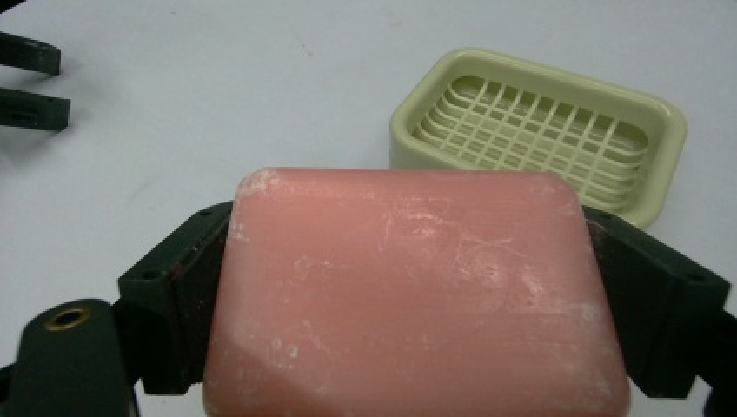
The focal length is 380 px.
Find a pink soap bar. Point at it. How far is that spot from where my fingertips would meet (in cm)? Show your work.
Where the fingertips would meet: pixel (397, 230), depth: about 11.2 cm
Pink soap bar: pixel (412, 304), depth: about 6.5 cm
Ahead = object depth - fingertip depth = 6.5 - 11.2 = -4.7 cm
Right of the fingertips: about -0.1 cm
Down from the fingertips: about 1.0 cm
Total distance = sqrt(ahead^2 + right^2 + down^2) = sqrt((-4.7)^2 + (-0.1)^2 + 1.0^2) = 4.8 cm
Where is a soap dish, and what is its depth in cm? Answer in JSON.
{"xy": [499, 112], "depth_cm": 20.6}
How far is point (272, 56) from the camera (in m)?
0.285
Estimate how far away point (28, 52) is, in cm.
28.7
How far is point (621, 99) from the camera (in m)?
0.181
